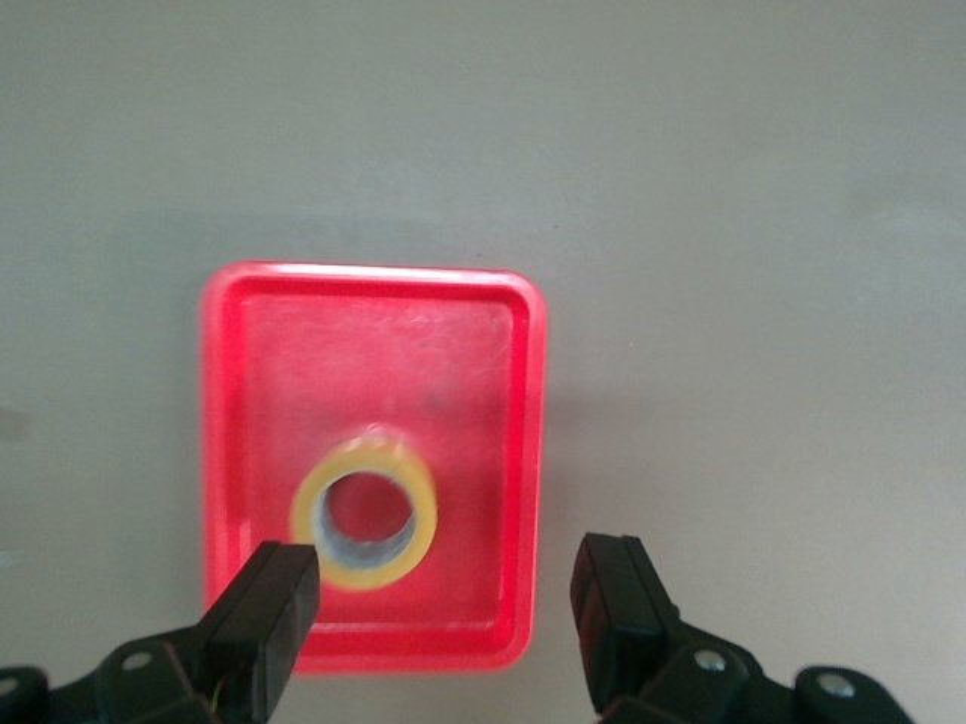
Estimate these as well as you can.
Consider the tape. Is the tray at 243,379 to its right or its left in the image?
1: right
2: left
2

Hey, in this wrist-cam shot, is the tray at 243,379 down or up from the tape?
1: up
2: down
1

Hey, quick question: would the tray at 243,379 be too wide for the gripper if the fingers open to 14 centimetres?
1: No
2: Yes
2

